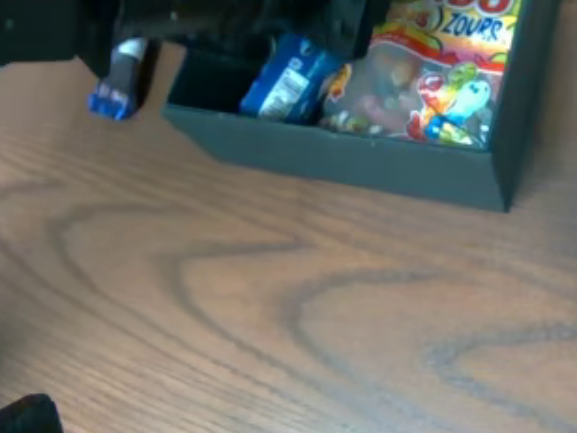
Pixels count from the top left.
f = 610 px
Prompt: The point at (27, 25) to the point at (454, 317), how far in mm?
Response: Approximately 247 millimeters.

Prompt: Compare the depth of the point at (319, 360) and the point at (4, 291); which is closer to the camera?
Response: The closer one is the point at (319, 360).

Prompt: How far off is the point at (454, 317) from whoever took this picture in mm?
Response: Depth: 332 millimeters.

